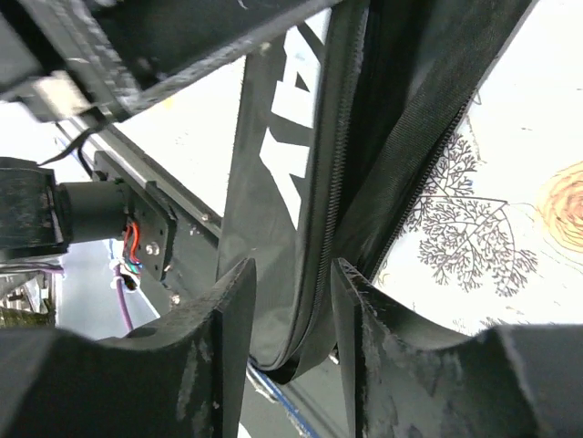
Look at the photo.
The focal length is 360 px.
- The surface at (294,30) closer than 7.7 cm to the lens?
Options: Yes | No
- No
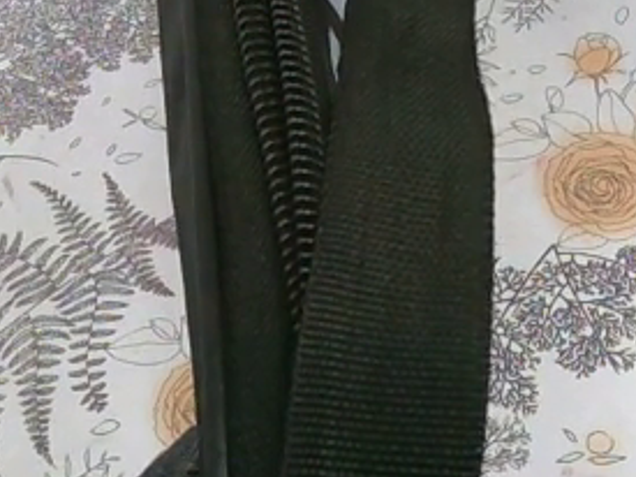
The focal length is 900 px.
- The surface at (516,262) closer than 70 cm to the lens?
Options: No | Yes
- Yes
